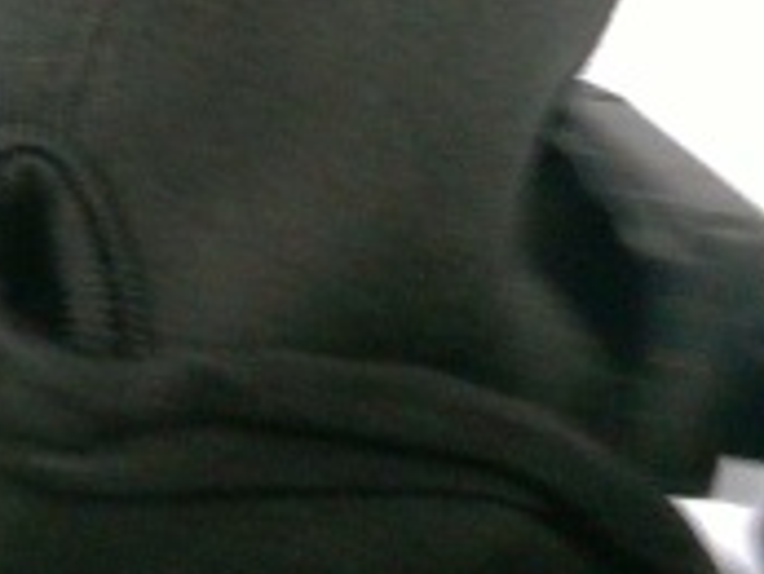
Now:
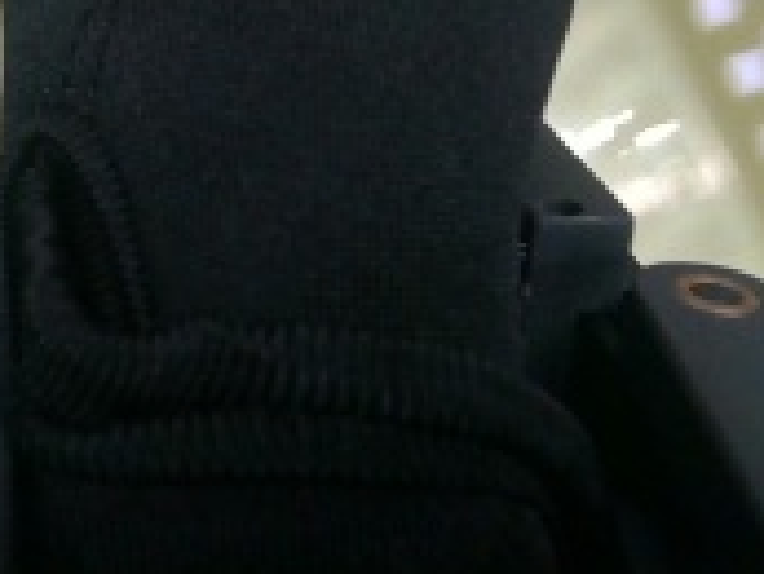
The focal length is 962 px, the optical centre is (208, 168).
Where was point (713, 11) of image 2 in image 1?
out of view
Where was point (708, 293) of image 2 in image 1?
on the gripper
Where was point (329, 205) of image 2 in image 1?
moved
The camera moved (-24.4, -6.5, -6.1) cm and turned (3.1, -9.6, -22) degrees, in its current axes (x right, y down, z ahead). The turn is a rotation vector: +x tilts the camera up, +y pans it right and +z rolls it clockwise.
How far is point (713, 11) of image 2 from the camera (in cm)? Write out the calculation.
In image 1: out of view, so can't triangulate
Depth by eye ≈ 19.0 cm
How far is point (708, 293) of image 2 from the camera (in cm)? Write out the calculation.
In image 1: it moves with the camera, so can't triangulate
Depth by eye ≈ 7.9 cm
